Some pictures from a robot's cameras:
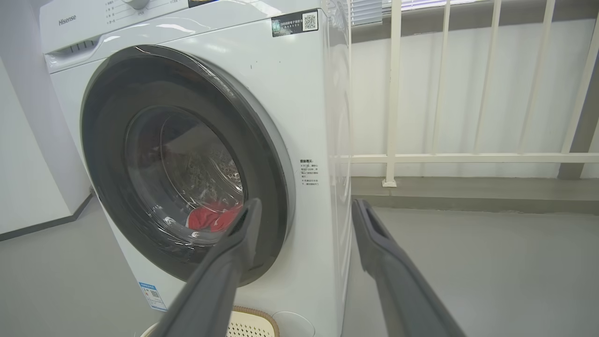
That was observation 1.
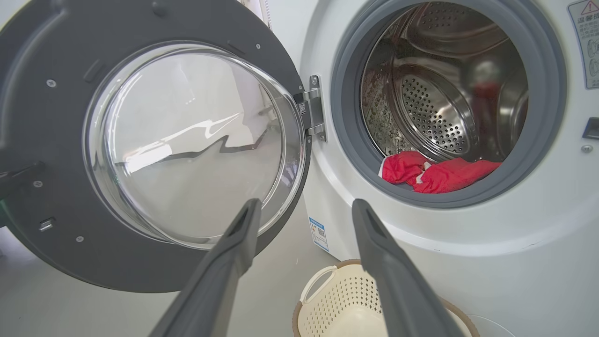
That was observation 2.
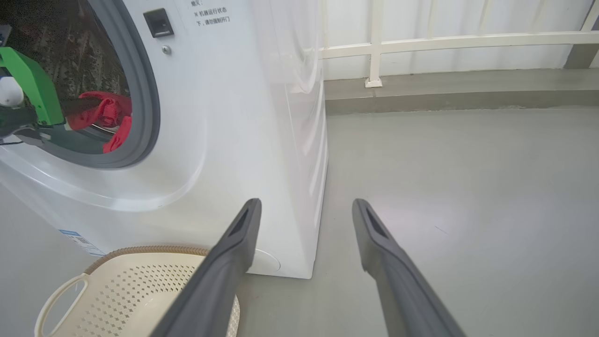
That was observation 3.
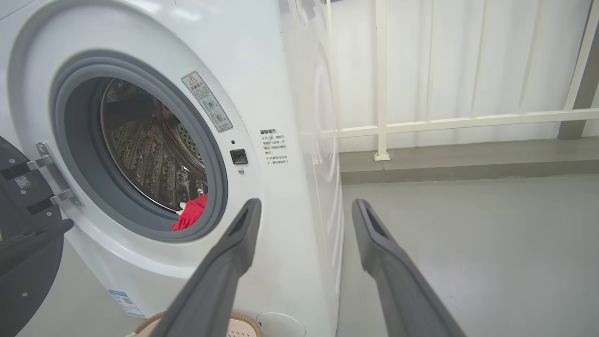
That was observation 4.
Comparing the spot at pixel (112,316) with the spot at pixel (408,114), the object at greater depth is the spot at pixel (408,114).
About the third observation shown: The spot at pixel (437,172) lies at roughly 70.9 cm from the camera.
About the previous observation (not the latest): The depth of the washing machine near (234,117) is 24.2 cm.
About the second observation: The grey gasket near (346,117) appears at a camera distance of 48.2 cm.
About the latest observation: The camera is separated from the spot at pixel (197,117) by 32.3 cm.
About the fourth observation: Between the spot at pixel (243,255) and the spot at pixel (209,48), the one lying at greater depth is the spot at pixel (209,48).
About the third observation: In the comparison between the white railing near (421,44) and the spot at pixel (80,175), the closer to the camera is the spot at pixel (80,175).
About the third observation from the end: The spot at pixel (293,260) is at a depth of 78.3 cm.
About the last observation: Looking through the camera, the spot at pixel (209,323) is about 5.6 cm away.
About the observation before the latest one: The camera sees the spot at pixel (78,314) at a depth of 39.4 cm.
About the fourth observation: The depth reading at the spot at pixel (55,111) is 37.2 cm.
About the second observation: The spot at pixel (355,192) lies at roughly 53.4 cm from the camera.
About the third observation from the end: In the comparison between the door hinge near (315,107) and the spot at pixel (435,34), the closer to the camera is the door hinge near (315,107).
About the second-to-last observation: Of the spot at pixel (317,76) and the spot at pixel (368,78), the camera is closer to the spot at pixel (317,76).
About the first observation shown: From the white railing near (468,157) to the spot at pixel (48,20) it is 161.4 cm.
